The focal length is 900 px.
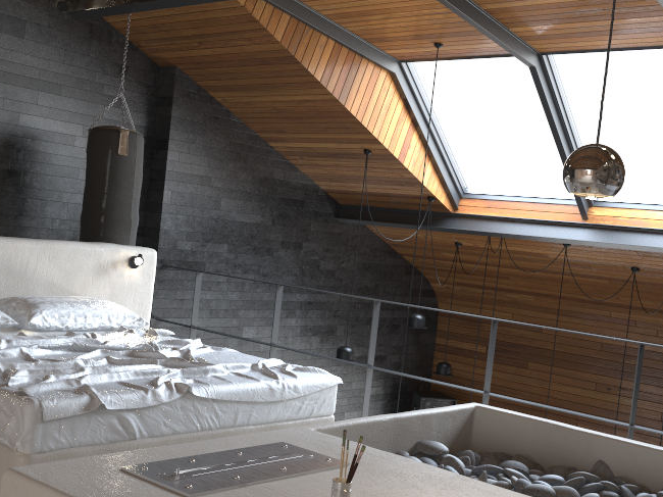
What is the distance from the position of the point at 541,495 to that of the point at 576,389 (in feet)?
23.4

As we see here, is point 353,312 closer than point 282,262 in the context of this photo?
No

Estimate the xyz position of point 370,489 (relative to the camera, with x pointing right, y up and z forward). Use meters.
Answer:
(0.12, -0.72, 2.72)

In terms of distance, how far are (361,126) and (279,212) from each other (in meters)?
1.66

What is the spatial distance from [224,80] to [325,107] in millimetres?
915

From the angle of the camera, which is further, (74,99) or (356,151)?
(356,151)

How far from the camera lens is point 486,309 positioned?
35.9 ft

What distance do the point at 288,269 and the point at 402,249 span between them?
1808 millimetres

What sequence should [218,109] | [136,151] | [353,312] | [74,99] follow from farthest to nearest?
1. [353,312]
2. [218,109]
3. [74,99]
4. [136,151]

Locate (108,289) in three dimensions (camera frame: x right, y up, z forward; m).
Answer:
(-1.44, -0.26, 5.76)

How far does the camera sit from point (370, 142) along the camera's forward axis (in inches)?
311

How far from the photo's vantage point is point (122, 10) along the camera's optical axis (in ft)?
22.1

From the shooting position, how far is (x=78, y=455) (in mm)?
3304

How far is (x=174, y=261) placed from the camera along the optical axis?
26.1 feet

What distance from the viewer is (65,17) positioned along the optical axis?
23.2 ft

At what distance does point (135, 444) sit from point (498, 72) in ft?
16.6

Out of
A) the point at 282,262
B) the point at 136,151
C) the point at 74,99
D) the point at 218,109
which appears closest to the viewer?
the point at 136,151

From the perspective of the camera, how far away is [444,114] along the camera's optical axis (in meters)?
8.24

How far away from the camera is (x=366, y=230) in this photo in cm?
1008

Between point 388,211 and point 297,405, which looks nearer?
point 297,405

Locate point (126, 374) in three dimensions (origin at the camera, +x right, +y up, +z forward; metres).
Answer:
(-0.86, -0.53, 3.75)

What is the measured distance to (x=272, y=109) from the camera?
7946 mm

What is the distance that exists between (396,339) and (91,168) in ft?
16.8
